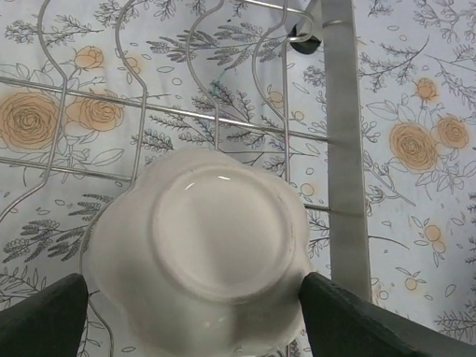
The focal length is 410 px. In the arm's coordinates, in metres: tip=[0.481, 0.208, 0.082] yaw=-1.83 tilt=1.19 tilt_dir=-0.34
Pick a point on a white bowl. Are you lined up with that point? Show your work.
White bowl: at (199, 259)
Where the gripper would land, going straight down: (193, 278)
Error right in the image ≈ -0.003 m
Error up in the image ≈ 0.002 m
Image right, in the arm's axes = (cos(yaw), sin(yaw)) = (cos(-1.83), sin(-1.83)) = (-0.256, -0.967)
Image up, in the arm's axes = (-sin(yaw), cos(yaw)) = (0.967, -0.256)
Move = error right × image right + error up × image up = -0.003 × (-0.256, -0.967) + 0.002 × (0.967, -0.256) = (0.003, 0.002) m
Target = tip + move = (0.481, 0.208) + (0.003, 0.002) = (0.484, 0.210) m
Distance to move = √(0.003² + 0.002²) = 0.004 m
Lined up (within 0.02 m)? 0.004 < 0.02, so yes
